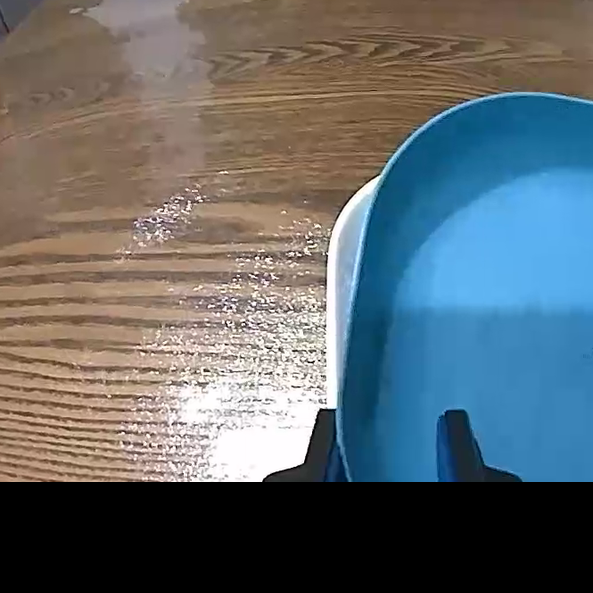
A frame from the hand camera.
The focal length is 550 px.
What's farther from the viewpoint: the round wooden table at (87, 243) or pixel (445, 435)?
the round wooden table at (87, 243)

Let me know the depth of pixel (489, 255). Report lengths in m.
0.137 m

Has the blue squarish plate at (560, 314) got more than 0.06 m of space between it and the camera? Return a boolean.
true

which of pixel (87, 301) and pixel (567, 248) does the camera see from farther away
pixel (87, 301)

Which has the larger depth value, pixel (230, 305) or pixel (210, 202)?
pixel (210, 202)

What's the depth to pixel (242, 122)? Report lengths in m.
0.263 m

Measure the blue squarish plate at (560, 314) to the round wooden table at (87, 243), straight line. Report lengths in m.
0.190 m

